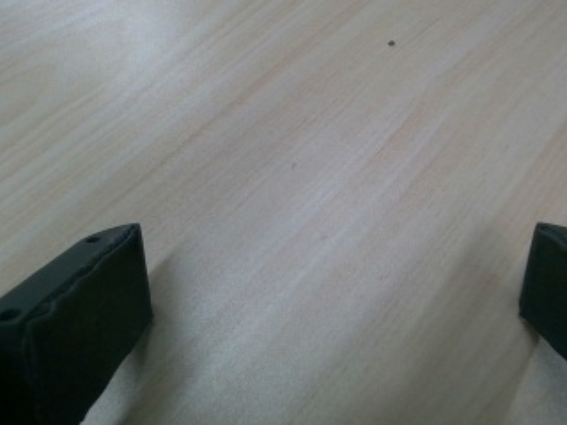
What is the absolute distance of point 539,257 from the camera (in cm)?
7.7

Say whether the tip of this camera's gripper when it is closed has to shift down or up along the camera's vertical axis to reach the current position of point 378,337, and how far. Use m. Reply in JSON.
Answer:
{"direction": "down", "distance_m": 0.023}

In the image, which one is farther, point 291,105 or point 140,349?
point 291,105

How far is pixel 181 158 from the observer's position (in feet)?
0.40

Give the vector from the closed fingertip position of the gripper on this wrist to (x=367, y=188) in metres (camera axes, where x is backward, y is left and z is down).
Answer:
(-0.001, -0.012, -0.015)

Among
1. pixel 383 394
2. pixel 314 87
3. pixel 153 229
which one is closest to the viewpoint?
pixel 383 394

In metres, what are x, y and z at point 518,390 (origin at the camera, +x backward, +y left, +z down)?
(-0.088, -0.055, 0.042)

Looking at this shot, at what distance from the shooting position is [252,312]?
0.10m

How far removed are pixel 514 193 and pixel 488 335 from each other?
0.144ft

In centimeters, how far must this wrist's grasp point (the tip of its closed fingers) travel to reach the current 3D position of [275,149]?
3.2

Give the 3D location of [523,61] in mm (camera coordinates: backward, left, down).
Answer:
(-136, -87, -55)

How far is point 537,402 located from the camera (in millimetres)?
87

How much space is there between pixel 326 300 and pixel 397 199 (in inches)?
1.45

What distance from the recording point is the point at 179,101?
5.15 inches

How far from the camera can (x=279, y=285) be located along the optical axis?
0.10m

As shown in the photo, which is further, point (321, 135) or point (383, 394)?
point (321, 135)

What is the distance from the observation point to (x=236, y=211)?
0.366 feet

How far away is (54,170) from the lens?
12.0 centimetres

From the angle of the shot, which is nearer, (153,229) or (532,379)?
(532,379)

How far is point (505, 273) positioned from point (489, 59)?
82 millimetres

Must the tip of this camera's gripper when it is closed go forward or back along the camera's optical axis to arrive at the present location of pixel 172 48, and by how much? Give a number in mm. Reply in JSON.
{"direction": "forward", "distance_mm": 29}

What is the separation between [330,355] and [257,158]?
0.06 metres

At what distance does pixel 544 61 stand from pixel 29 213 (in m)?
0.18

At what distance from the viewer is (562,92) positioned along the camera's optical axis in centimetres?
12.8

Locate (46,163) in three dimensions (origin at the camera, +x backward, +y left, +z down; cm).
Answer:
(-12.1, 7.3, -1.5)

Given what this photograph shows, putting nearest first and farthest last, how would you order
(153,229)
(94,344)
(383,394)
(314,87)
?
(94,344) → (383,394) → (153,229) → (314,87)

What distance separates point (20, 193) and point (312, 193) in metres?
0.09
